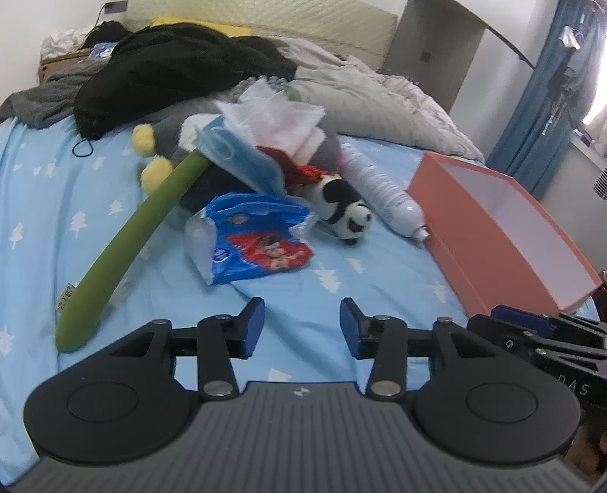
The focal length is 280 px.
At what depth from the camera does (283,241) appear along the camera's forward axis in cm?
33.9

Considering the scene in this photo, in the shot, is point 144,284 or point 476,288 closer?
point 144,284

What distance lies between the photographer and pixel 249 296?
28.4 cm

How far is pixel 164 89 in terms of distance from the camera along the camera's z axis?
0.449 m

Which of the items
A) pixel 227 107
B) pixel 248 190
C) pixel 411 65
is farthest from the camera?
pixel 411 65

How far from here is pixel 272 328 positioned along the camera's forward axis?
267mm

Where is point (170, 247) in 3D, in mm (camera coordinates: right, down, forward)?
(-153, 11, 303)

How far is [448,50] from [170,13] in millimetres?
1951

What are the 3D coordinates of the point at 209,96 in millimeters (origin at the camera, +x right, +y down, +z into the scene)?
(-200, -302, 527)

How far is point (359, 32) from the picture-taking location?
155.6cm

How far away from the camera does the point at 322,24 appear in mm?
1480

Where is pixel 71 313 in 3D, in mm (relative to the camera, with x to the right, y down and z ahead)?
(-205, 67, 182)

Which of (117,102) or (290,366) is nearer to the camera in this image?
(290,366)

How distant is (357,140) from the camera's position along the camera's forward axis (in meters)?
0.677

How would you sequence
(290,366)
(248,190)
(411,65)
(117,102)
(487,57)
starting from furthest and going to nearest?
(411,65), (487,57), (117,102), (248,190), (290,366)

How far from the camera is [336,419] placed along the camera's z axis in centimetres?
5.0

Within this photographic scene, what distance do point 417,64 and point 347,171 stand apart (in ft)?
6.516

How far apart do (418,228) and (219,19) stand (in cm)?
176.5

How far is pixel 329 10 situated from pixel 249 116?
1754 millimetres

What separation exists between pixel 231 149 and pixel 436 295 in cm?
32.2

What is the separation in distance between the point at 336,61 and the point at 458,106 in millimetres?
1192

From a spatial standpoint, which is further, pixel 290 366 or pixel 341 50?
pixel 341 50

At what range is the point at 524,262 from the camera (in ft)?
0.859
